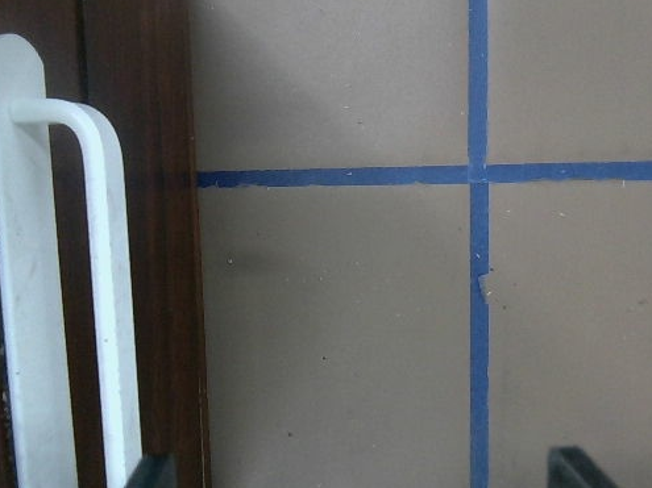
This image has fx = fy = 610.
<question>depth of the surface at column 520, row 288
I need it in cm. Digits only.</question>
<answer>32.9</answer>
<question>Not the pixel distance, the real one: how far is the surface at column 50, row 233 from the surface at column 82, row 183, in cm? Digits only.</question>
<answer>3.4</answer>
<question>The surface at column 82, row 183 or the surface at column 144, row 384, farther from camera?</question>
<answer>surface at column 144, row 384</answer>
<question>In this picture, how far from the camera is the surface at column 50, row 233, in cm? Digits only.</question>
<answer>20.8</answer>
